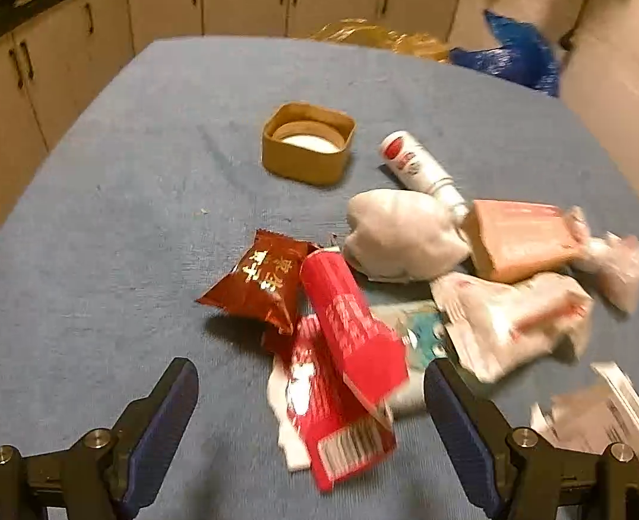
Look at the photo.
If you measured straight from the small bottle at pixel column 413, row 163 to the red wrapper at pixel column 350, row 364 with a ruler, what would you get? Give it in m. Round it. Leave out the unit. 0.18
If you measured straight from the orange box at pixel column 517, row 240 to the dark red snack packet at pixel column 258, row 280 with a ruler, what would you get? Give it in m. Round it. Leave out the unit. 0.16
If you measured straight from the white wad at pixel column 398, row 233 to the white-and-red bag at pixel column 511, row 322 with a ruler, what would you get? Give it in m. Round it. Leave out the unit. 0.07
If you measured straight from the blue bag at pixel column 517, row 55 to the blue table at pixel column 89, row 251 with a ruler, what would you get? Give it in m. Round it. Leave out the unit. 0.91
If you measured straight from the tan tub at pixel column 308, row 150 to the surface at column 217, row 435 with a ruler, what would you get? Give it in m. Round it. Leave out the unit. 0.19
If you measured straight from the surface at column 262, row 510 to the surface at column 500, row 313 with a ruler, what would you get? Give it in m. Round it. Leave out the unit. 0.14
